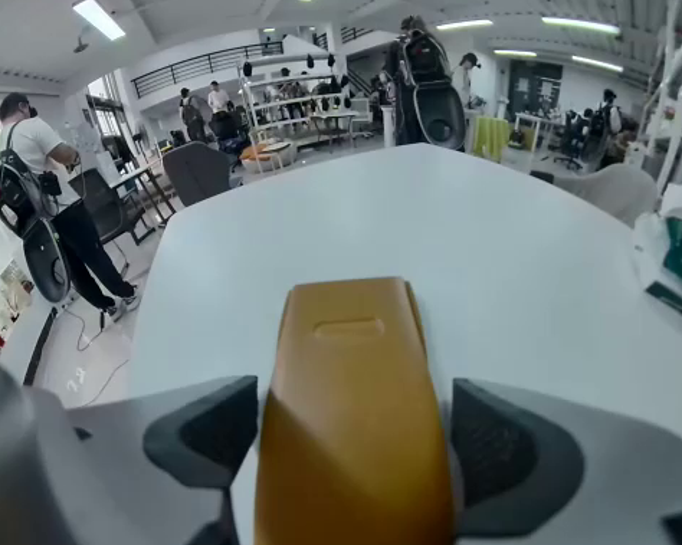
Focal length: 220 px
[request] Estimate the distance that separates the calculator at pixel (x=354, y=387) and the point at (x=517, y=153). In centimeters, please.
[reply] That's roughly 494.7 cm.
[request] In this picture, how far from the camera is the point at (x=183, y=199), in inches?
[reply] 51.9 in from the camera.
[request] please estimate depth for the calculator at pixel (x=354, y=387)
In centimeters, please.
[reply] Somewhere near 8.0 cm.
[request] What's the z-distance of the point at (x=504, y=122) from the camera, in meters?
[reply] The depth is 2.064 m.
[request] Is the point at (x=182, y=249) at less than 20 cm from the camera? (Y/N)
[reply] N.
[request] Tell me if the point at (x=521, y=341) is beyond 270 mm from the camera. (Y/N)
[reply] N.
